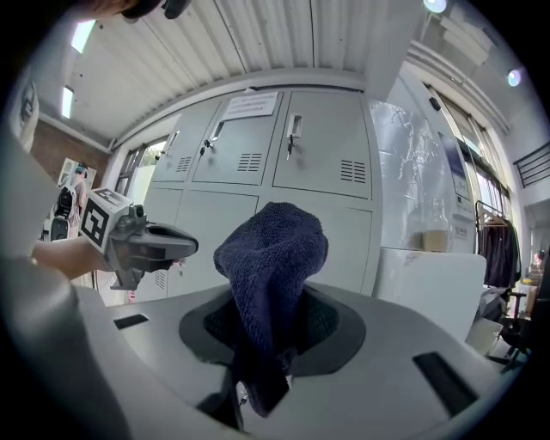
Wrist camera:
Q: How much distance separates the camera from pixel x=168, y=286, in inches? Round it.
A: 14 inches.
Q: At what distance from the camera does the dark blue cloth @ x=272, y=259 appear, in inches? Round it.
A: 3 inches.
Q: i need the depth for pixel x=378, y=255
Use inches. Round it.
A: 10 inches.
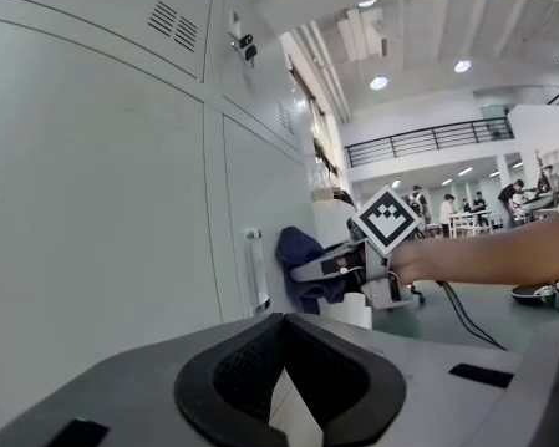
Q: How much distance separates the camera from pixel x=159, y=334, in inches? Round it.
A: 5 inches.
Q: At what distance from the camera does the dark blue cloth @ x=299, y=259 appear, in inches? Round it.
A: 11 inches.
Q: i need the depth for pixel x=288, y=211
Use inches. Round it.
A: 14 inches.
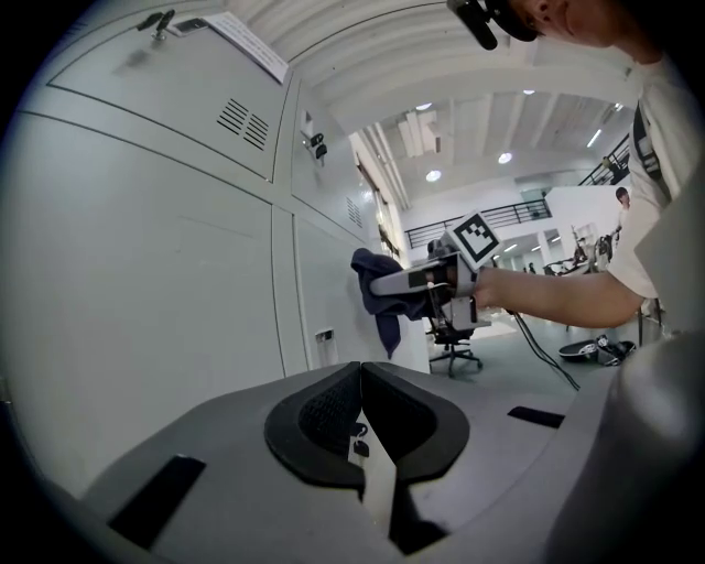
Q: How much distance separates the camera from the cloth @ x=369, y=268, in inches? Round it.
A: 9 inches.
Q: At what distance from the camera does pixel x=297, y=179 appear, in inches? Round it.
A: 9 inches.
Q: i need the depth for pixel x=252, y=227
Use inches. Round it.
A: 6 inches.
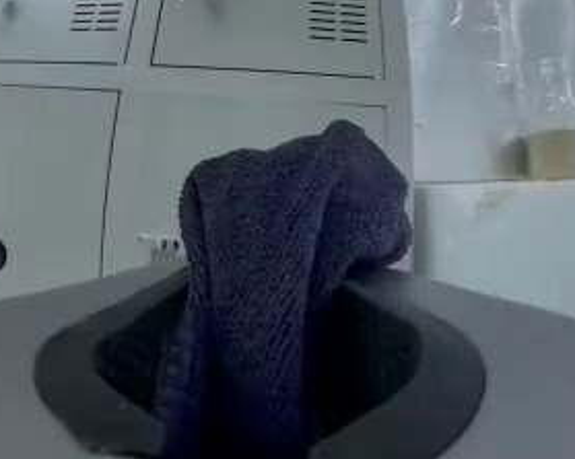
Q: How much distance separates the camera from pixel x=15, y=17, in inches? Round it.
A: 10 inches.
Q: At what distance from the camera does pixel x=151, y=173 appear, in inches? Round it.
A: 12 inches.
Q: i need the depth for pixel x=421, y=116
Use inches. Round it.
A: 15 inches.
